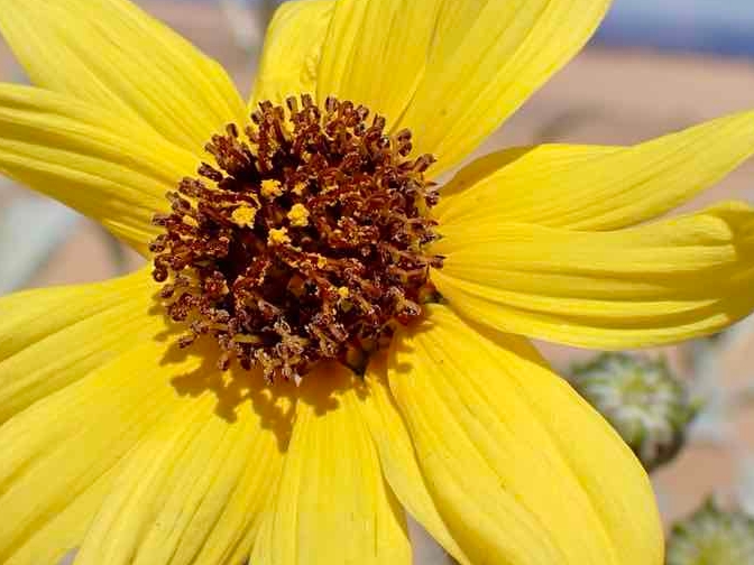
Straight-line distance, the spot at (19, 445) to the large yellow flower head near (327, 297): 0.02 m.
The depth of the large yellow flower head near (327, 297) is 0.14 m.
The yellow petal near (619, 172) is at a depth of 0.13 m.
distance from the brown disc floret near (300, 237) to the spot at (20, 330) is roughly 0.02 m
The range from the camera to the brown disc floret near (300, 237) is 0.14 m.
